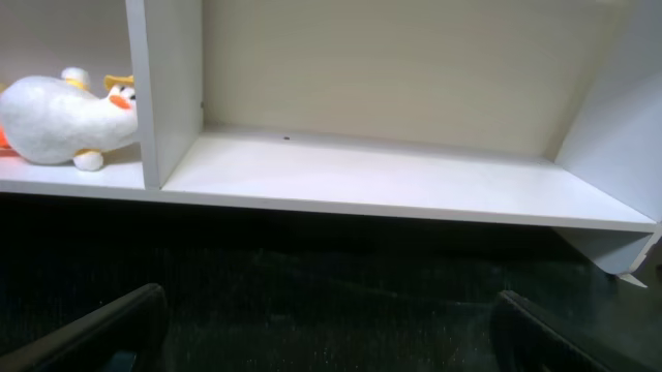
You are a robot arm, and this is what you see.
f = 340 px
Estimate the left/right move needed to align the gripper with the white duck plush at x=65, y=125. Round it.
Left by 0.23 metres.
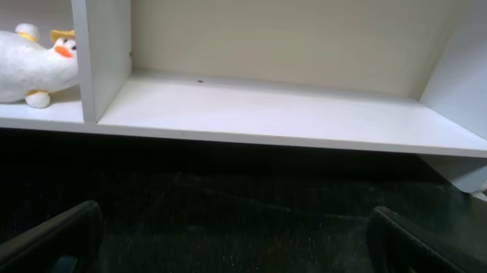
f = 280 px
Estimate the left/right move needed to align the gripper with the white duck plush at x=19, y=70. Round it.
Left by 0.23 metres.
